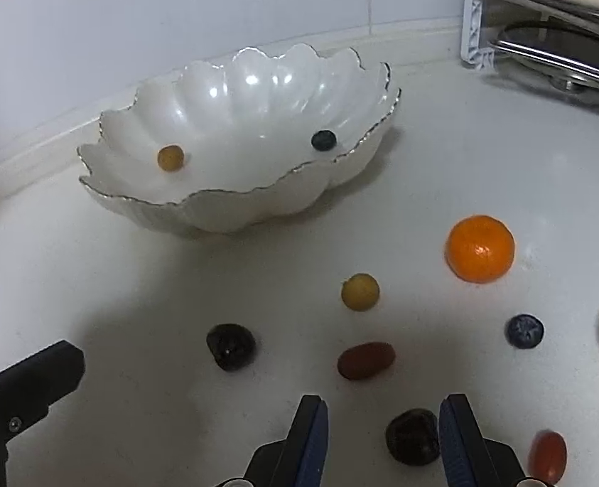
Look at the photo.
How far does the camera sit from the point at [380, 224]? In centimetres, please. 32.0
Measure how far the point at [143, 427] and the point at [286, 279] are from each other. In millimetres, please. 134
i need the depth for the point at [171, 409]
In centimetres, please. 23.5
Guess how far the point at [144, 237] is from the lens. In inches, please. 13.9
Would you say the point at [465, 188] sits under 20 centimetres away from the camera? no
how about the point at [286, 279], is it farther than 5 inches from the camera yes
